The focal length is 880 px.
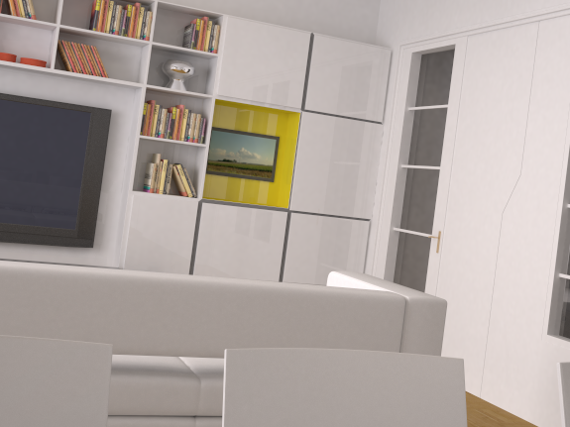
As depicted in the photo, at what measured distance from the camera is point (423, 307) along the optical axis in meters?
3.34

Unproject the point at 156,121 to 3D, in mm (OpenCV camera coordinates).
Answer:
(-985, -712, 6854)

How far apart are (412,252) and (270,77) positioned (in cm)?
190

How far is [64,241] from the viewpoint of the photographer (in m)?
6.86

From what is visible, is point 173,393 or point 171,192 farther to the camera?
point 171,192

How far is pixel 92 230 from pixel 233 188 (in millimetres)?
1172

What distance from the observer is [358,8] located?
7.68 m

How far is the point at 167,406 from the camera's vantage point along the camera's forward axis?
3.05 m

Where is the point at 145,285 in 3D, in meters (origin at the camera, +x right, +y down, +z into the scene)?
(-0.46, 0.24, 2.98)

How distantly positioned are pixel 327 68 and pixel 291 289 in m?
4.32

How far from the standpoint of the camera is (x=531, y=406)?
514cm

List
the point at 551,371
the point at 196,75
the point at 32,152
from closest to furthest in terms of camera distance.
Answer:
the point at 551,371, the point at 32,152, the point at 196,75

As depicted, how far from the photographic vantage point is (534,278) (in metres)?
5.23

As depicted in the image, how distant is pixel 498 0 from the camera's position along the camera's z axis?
5.92 m

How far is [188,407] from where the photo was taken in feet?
10.1

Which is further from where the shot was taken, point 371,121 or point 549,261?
point 371,121

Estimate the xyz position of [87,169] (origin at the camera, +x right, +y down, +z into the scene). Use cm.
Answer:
(-149, -34, 686)

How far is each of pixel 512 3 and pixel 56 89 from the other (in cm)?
345

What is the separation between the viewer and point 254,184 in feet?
24.3

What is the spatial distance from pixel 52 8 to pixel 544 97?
12.3ft

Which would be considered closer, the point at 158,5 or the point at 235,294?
the point at 235,294

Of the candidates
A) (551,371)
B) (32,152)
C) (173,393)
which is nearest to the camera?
(173,393)

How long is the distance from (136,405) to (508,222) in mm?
3233
